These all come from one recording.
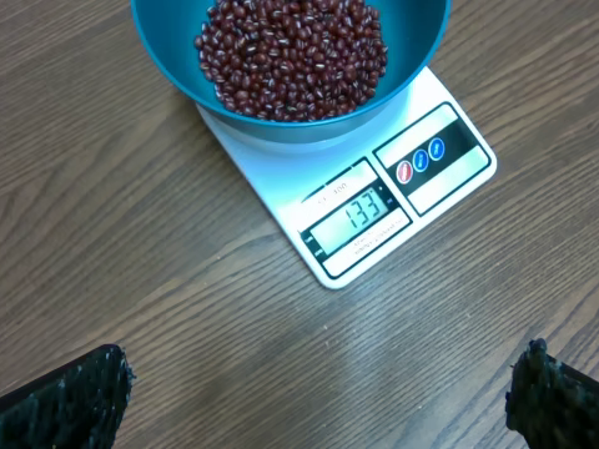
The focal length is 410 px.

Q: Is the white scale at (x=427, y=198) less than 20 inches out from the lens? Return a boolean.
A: True
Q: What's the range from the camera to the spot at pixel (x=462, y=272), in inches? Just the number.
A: 10.9
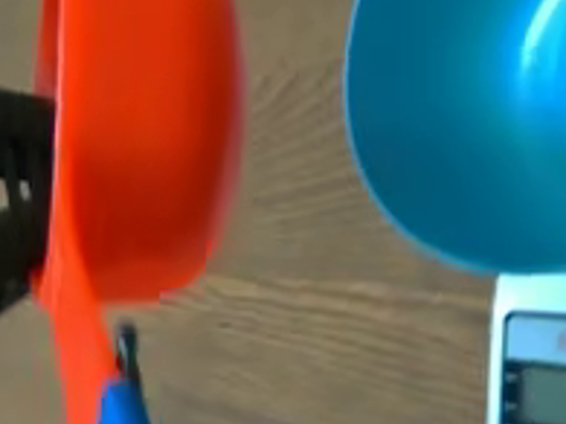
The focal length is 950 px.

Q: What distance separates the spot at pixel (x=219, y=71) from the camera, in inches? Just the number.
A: 5.4
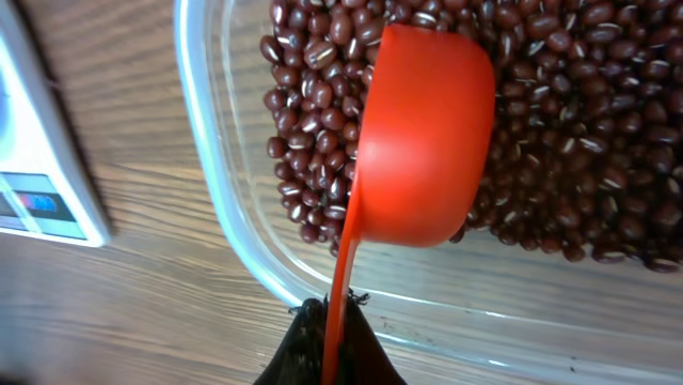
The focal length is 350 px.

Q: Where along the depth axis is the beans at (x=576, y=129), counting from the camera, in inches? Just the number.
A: 4.1
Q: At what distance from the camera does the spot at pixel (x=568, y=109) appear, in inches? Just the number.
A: 4.1
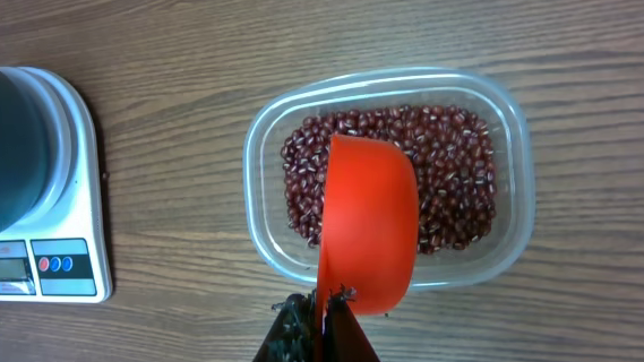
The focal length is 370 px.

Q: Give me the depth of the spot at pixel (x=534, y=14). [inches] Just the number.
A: 9.6
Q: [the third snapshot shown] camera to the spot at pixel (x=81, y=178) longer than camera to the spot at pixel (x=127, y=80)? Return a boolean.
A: True
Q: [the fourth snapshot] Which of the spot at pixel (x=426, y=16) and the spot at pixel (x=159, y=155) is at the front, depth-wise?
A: spot at pixel (x=426, y=16)
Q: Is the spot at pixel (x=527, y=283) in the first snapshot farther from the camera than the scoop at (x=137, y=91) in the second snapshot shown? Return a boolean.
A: True
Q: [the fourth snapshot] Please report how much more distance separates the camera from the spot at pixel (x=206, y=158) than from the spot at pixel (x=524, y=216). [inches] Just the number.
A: 5.2
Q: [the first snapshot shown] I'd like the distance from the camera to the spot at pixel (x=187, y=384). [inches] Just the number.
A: 10.6
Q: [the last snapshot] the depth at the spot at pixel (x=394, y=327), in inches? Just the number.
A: 10.8
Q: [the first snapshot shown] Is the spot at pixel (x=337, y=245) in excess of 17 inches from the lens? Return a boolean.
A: False
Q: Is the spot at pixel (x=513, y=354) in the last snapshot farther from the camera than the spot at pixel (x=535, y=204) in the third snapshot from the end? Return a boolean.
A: False
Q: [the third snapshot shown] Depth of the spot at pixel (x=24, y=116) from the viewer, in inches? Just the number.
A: 8.3
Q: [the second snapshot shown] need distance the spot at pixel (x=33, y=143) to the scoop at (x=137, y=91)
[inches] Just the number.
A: 1.8
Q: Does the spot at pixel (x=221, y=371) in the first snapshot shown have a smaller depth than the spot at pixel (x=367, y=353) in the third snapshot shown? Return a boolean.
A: False
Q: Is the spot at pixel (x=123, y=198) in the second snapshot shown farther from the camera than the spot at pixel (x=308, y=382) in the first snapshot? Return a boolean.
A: False
